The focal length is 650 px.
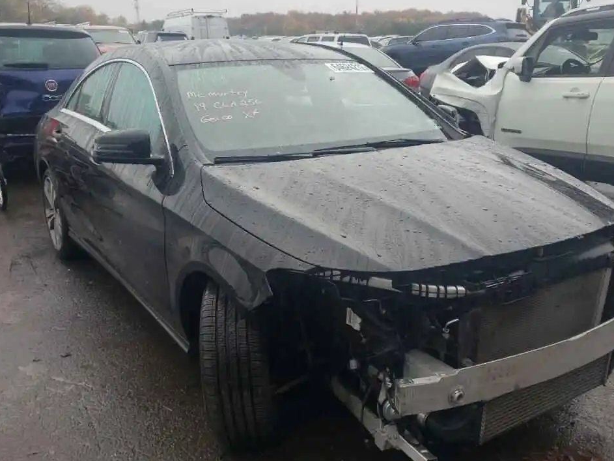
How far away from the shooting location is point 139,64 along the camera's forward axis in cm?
388

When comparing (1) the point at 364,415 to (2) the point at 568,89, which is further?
(2) the point at 568,89

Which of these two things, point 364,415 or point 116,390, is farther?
point 116,390

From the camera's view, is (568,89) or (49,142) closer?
(49,142)

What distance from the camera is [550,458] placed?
280cm

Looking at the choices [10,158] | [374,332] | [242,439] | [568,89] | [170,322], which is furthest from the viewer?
[10,158]

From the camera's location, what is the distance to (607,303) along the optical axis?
287 cm

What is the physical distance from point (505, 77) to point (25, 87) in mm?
5427

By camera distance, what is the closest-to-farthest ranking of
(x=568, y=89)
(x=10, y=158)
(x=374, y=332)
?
1. (x=374, y=332)
2. (x=568, y=89)
3. (x=10, y=158)

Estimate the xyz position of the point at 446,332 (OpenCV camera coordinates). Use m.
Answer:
(0.50, 0.37, 2.33)

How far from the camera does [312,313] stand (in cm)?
254

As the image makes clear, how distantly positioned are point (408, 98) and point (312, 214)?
1.85 metres

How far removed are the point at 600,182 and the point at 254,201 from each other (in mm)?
4660

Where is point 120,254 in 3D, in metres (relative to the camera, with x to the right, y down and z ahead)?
(-1.10, 0.14, 3.89)

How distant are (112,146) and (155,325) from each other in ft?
5.04

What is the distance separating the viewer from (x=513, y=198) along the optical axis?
110 inches

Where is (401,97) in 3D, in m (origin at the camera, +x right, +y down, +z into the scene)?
(0.59, -0.83, 4.10)

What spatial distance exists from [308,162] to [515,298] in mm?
1210

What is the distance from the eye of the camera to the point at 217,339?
2.67 meters

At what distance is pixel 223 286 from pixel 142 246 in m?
0.98

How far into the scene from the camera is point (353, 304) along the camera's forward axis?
230cm

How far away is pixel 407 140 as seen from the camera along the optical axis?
3.59m

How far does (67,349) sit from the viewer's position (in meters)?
3.99
